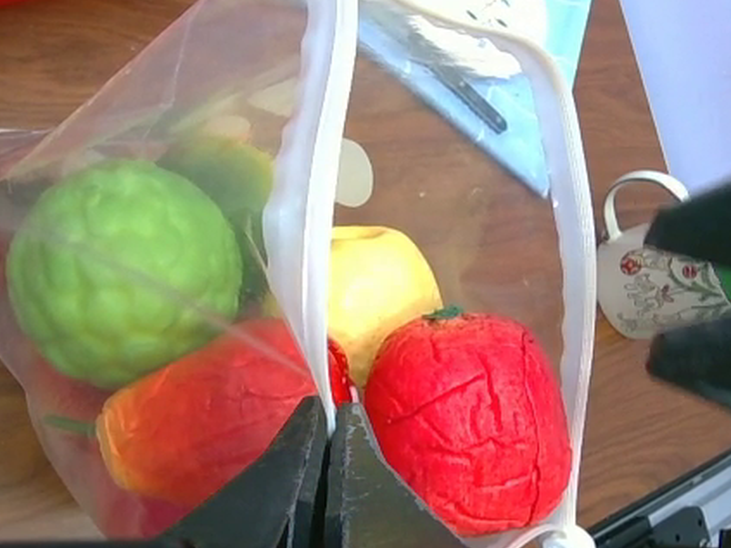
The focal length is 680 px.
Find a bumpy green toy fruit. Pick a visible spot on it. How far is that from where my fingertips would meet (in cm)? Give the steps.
Where the fingertips would meet: at (333, 416), depth: about 14.8 cm
Bumpy green toy fruit: at (120, 260), depth: about 20.1 cm
Ahead = object depth - fingertip depth = 20.1 - 14.8 = 5.3 cm
Right of the fingertips: about -6.7 cm
Down from the fingertips: about -3.8 cm
Distance = sqrt(ahead^2 + right^2 + down^2) = sqrt(5.3^2 + (-6.7)^2 + (-3.8)^2) = 9.3 cm
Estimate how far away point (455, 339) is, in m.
0.195
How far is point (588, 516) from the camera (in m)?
0.546
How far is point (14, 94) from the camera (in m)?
0.356
